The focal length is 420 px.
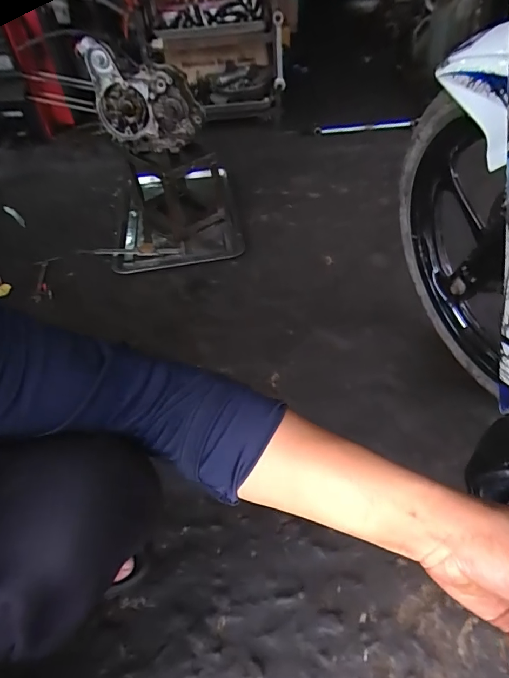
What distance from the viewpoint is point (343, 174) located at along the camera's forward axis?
1312 millimetres

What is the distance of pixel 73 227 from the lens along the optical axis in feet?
3.94

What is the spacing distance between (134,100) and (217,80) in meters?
0.87

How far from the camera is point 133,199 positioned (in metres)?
1.25

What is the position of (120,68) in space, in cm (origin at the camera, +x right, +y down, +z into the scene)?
(-29.4, -59.5, 91.6)

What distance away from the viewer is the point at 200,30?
1509 mm

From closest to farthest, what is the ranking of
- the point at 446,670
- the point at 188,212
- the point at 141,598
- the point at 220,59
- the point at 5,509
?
the point at 5,509 → the point at 446,670 → the point at 141,598 → the point at 188,212 → the point at 220,59

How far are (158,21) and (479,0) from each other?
1.67 m

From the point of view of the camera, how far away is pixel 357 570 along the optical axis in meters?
0.58

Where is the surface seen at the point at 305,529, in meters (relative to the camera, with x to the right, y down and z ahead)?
(0.075, 0.278, 0.605)

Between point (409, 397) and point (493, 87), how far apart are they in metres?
0.49

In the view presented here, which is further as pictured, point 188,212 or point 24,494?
point 188,212

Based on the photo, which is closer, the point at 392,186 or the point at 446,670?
the point at 446,670

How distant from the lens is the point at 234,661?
0.53 metres

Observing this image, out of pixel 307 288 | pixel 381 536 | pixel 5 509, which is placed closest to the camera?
pixel 5 509

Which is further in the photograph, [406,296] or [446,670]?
[406,296]

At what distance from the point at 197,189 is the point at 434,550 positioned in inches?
49.87

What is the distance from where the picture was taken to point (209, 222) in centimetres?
113.9

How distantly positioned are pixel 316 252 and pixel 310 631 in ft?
2.73

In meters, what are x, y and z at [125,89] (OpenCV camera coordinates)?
(-0.294, -0.567, 0.947)

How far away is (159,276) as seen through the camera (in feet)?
3.39

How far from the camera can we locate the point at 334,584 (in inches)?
22.43

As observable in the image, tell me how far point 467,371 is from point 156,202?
91.1 centimetres
